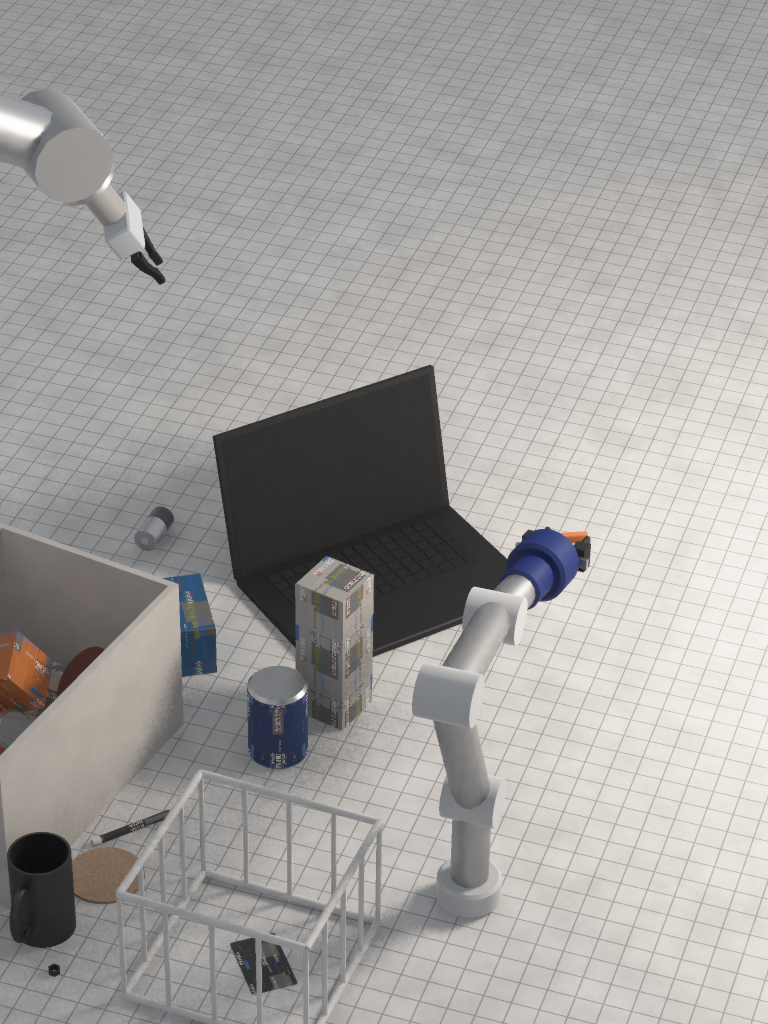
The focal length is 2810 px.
Guess how far the pen at (129, 828) is from the lens.
about 3.35 metres

I'd like to know how much farther the laptop at (354, 508) is than the coaster at (102, 874) from where the camera is.
about 0.52 metres

Measure how much further back pixel (222, 335) is relative to the mug at (41, 890).
about 1.11 metres

What depth would a depth sensor at the camera report for pixel (273, 370)?
about 4.17 metres

What distance separates pixel (658, 97) from the camera?
about 4.90 metres

Camera-to-pixel (179, 689) range?
about 3.47 metres

Is pixel (742, 182) or is pixel (370, 686) the farther one from the camera?
pixel (742, 182)

